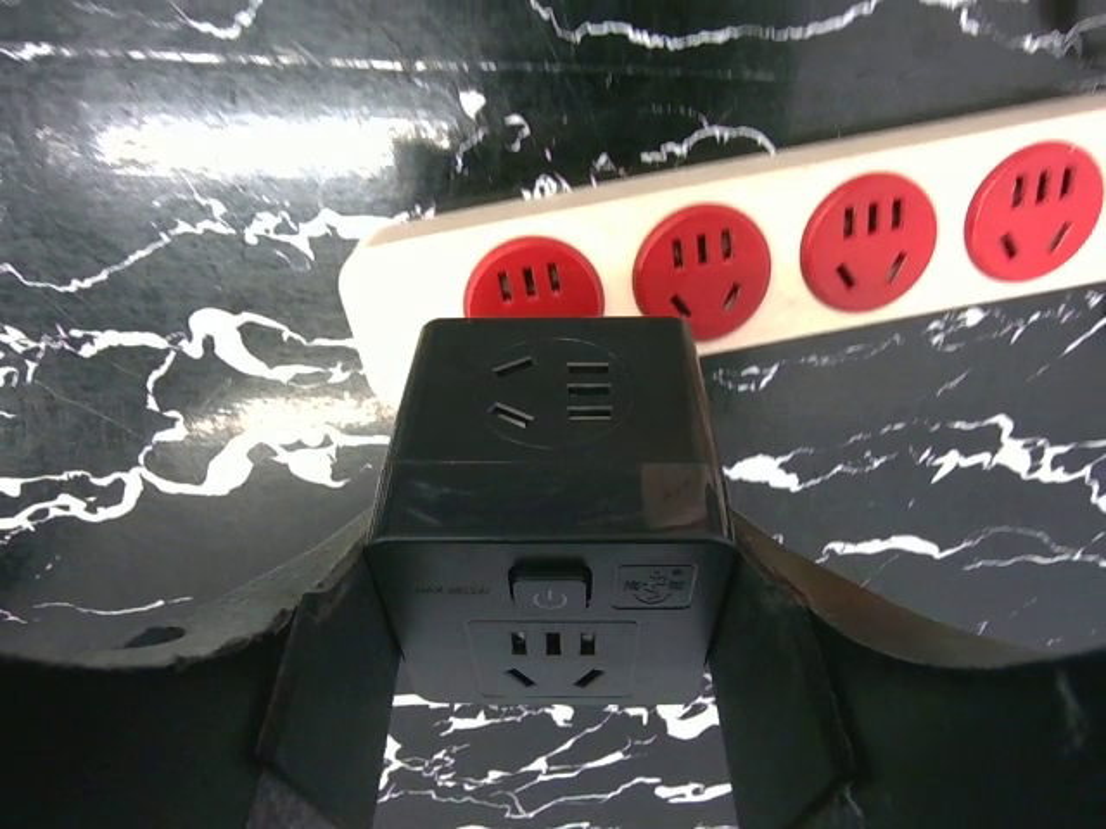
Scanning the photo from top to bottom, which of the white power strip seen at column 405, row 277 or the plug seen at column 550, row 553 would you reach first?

the white power strip

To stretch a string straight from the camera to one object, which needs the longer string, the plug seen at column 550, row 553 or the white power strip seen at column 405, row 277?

the white power strip

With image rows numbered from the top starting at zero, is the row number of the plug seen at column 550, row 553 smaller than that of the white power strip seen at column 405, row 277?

no

